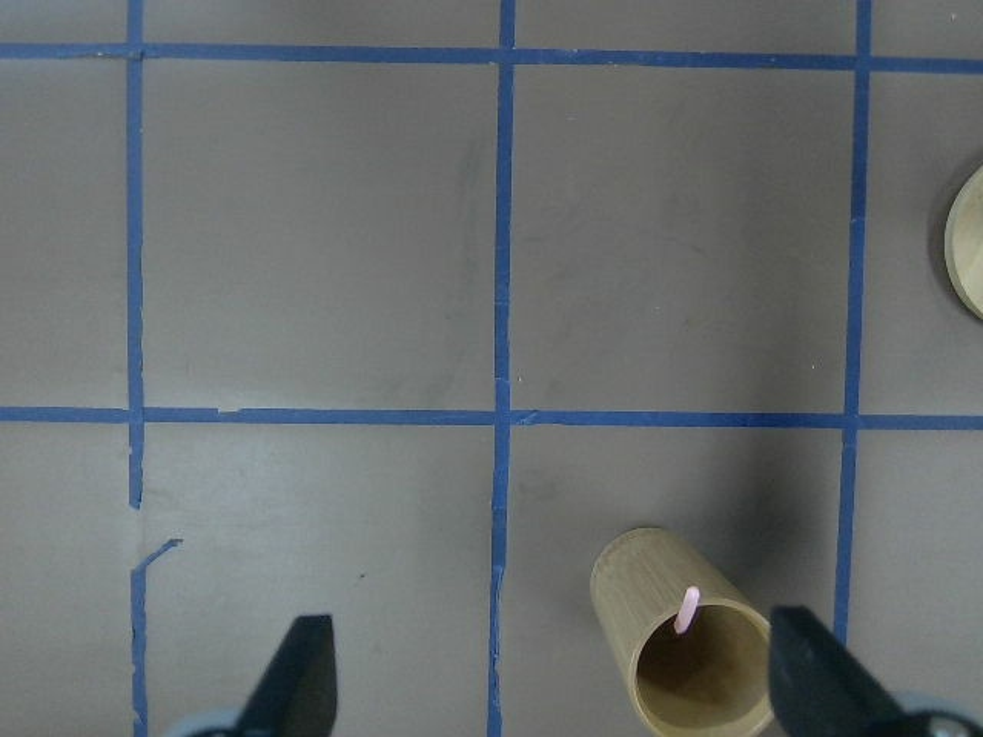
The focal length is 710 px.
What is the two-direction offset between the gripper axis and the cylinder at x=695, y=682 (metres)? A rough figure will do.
0.11 m to the right / 0.16 m down
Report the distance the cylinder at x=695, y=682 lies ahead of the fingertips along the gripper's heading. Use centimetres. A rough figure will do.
25 cm
